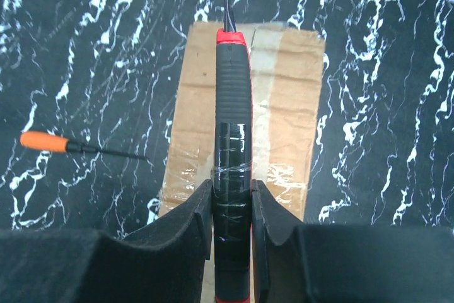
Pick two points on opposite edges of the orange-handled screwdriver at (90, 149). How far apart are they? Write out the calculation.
Real size ~ 19.8 cm
Endpoints: (19, 137), (147, 159)
Apparent size = sqrt((147 - 19)**2 + (159 - 137)**2) = 130 px
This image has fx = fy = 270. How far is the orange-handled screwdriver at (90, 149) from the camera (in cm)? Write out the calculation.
Distance from the camera = focal length * real size / apparent size = 270 * 19.8 / 130 = 41.1 cm
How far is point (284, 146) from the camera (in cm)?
24.2
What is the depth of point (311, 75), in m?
0.246
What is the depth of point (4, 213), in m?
0.424
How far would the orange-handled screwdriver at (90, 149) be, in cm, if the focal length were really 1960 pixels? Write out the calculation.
Distance from the camera = focal length * real size / apparent size = 1960 * 19.8 / 130 = 298.5 cm
